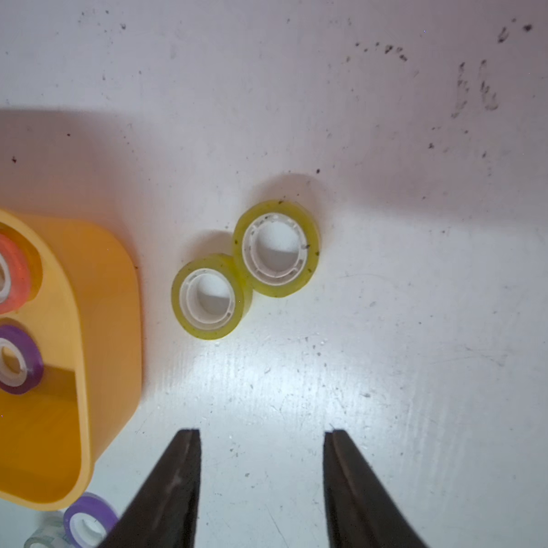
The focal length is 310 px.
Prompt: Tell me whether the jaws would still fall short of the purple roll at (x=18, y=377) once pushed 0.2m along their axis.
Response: No

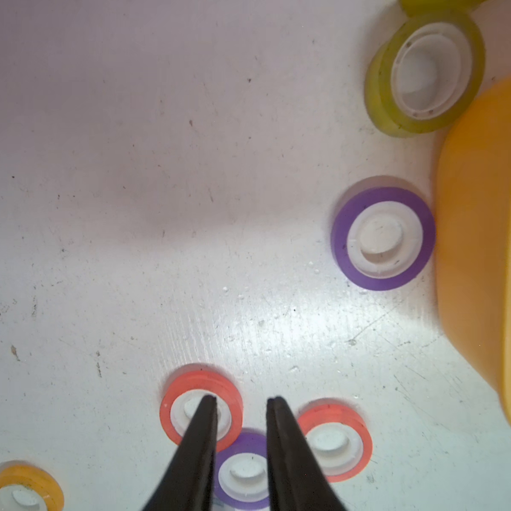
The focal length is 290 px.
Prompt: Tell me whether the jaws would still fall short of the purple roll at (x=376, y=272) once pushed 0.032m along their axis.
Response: Yes

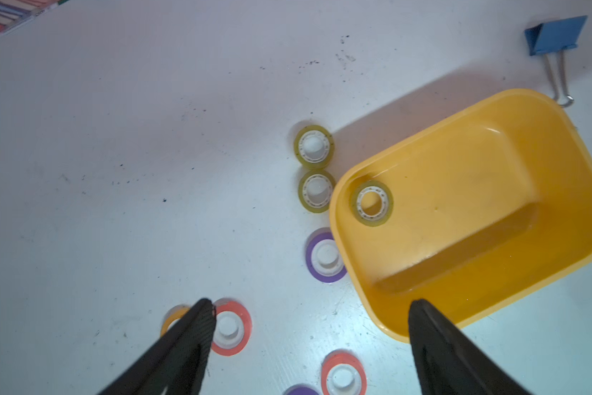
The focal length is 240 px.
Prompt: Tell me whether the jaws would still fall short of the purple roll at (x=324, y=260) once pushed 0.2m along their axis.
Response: No

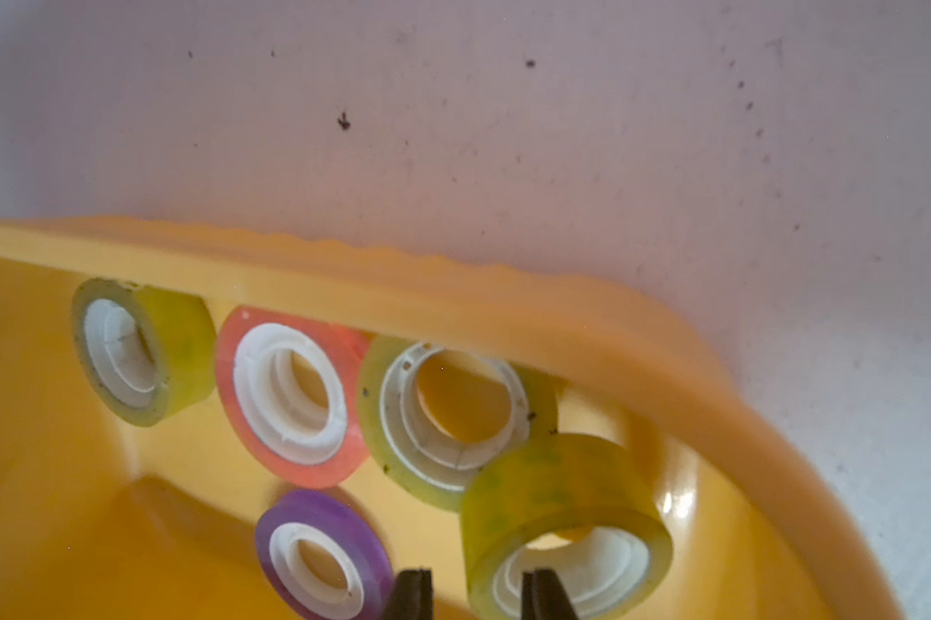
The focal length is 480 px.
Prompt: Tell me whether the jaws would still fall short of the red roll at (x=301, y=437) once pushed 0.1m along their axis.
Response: No

